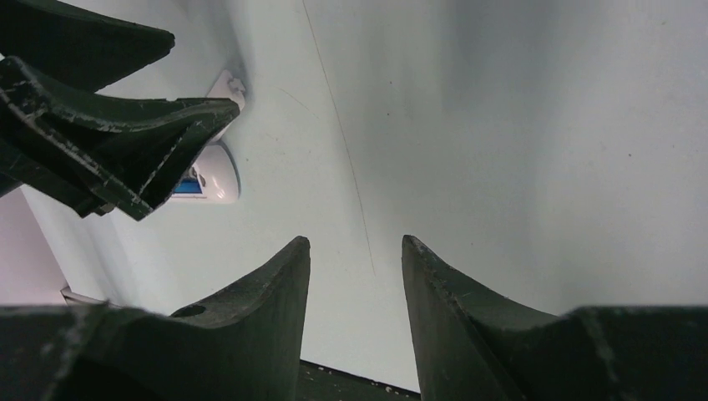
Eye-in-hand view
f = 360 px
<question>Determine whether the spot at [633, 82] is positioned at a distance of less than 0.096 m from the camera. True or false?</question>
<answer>false</answer>
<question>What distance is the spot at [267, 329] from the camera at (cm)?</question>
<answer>~7.7 cm</answer>
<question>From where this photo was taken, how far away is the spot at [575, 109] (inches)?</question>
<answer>~5.7 in</answer>
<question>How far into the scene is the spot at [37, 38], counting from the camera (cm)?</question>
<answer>~17.7 cm</answer>
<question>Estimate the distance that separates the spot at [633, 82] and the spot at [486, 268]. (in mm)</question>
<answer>~105 mm</answer>
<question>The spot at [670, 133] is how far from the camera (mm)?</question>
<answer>~131 mm</answer>
